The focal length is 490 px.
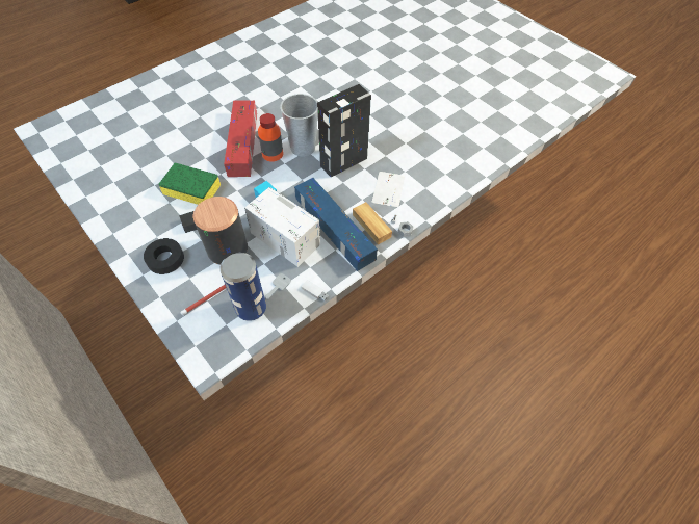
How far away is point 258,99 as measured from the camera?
1.14 m

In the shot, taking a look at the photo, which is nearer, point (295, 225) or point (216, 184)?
point (295, 225)

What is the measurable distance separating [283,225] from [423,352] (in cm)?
80.3

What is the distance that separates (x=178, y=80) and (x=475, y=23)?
791 mm

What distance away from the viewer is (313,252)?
2.971 ft

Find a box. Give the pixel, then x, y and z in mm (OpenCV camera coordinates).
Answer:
(336,224), at (-24, -69, 895)

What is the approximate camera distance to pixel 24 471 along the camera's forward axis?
0.56 metres

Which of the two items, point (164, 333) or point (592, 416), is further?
point (592, 416)

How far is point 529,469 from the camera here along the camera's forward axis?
1.31 meters

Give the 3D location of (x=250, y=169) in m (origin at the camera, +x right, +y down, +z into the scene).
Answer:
(-0.203, -0.187, 0.999)

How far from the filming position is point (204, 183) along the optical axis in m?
0.95

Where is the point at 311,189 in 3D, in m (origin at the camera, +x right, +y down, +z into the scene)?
(-0.073, -0.138, 0.940)

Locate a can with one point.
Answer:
(243, 286)

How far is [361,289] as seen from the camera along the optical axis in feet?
5.27

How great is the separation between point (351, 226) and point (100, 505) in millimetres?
602

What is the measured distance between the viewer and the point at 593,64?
1.23 metres

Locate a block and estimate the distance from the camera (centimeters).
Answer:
(371, 223), 92.0 centimeters

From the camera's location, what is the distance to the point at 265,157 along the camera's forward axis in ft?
3.36

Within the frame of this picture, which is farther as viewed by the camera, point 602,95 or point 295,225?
point 602,95

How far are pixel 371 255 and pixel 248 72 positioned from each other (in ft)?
2.04
